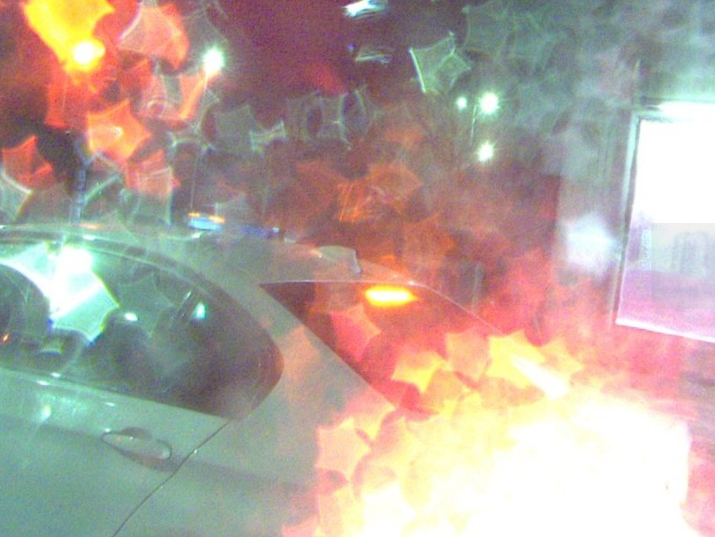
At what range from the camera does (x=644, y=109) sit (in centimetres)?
1071

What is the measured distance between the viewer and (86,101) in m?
12.2

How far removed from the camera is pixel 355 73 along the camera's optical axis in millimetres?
29994

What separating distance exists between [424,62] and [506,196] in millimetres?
22730

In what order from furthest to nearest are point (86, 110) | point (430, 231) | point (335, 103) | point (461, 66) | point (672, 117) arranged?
point (461, 66), point (335, 103), point (430, 231), point (86, 110), point (672, 117)

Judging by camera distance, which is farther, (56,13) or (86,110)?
(56,13)

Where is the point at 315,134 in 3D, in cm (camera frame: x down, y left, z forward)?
(-425, 140, 2870)

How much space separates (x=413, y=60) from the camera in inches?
1443

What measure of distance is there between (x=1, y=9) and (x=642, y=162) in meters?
67.2

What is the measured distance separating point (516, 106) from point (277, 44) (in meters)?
11.9

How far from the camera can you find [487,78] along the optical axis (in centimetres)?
3550

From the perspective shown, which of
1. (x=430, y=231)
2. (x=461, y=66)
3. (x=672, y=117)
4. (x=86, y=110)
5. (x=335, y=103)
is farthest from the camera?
(x=461, y=66)

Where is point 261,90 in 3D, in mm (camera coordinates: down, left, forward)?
(-5686, 3186, 28829)

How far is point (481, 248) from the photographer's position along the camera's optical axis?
15.1 metres

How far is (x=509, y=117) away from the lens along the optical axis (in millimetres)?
36877

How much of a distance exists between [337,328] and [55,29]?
219 ft

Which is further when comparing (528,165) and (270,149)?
(270,149)

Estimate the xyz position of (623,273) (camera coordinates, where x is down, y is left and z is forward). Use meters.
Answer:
(0.06, -3.28, 10.68)

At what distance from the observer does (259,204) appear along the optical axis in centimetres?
7386

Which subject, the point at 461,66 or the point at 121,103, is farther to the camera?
the point at 461,66

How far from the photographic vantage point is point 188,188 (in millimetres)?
66956

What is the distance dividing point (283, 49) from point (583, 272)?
19480 millimetres

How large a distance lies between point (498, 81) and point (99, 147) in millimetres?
26312
